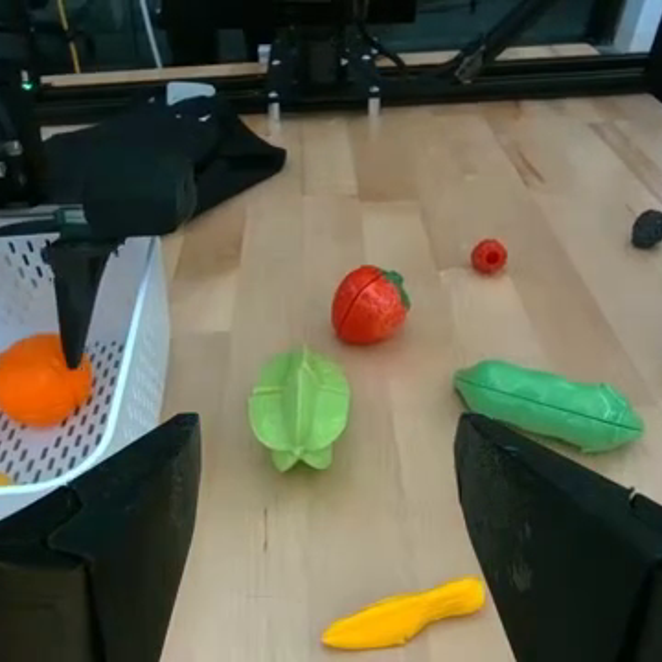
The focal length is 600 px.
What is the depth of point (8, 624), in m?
0.04
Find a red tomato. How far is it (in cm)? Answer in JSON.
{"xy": [372, 302], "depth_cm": 34.3}
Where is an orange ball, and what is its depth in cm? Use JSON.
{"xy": [41, 388], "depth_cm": 31.1}
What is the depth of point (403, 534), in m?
0.27
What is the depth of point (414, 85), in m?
0.64
